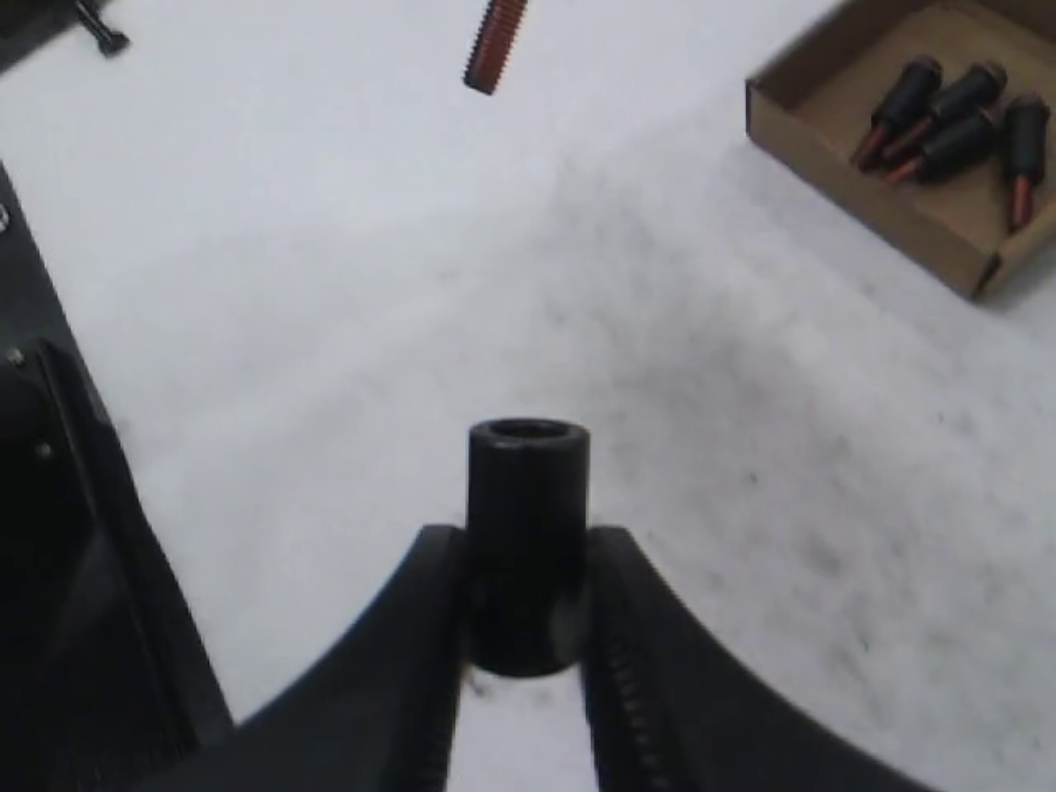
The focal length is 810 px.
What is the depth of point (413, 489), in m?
0.400
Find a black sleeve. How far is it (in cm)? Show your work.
Location: (528, 523)
Endpoints: (525, 677), (528, 418)
Size in the image = sqrt((528 - 525)^2 + (677 - 418)^2) = 259 px
Real size: about 3.7 cm
Distance = focal length * real size / size in the image = 810 * 3.7 / 259 = 11.6 cm
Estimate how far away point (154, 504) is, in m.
0.430
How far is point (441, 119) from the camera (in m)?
0.505
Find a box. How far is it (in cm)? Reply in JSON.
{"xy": [791, 101], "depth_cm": 43.8}
